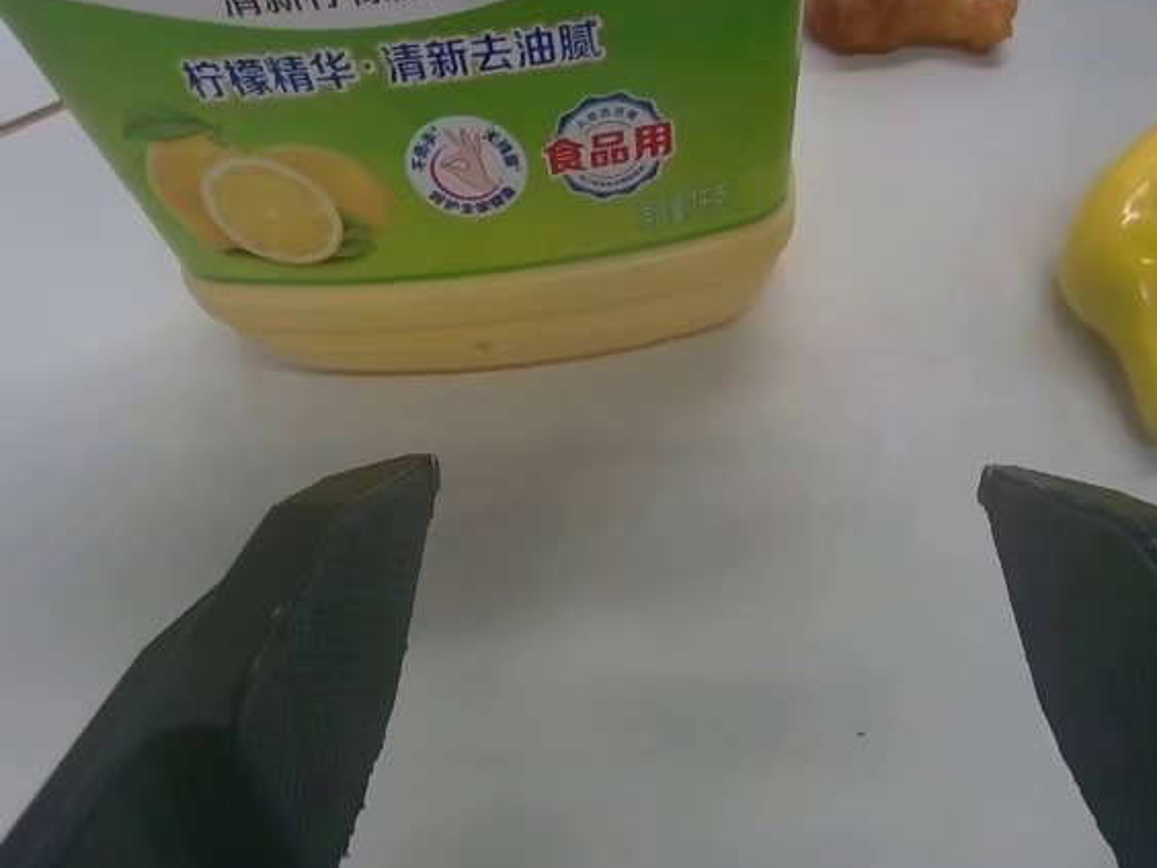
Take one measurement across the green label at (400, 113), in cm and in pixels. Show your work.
True size ≈ 12.7 cm
Edges: (74, 113), (790, 113)
Size in pixels = 790 − 74 = 716 px
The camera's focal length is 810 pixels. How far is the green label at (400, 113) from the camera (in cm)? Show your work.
Distance from the camera = focal length × true size ÷ size in pixels = 810 × 12.7 ÷ 716 = 14.4 cm
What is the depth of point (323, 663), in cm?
6.7
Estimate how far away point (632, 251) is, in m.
0.168
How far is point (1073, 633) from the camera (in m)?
0.081
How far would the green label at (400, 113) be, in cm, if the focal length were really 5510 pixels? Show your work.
Distance from the camera = focal length × true size ÷ size in pixels = 5510 × 12.7 ÷ 716 = 97.7 cm
